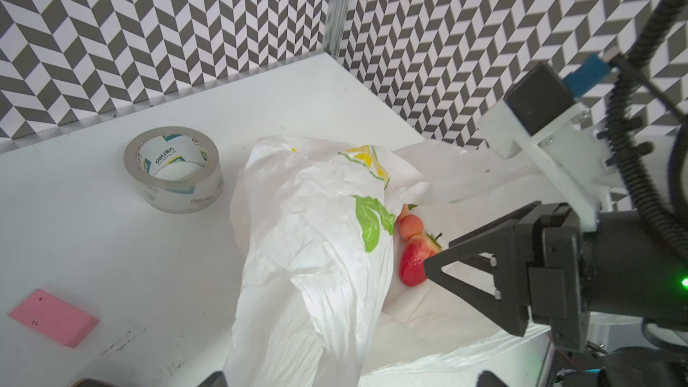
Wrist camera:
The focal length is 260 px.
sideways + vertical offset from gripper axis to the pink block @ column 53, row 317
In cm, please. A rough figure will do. It's 28 cm left and 9 cm down in the gripper's frame.
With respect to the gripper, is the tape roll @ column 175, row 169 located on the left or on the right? Hmm, left.
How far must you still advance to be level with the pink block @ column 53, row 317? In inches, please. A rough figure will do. 5 in.
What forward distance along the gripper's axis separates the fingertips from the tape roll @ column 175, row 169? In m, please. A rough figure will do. Around 0.32 m forward.
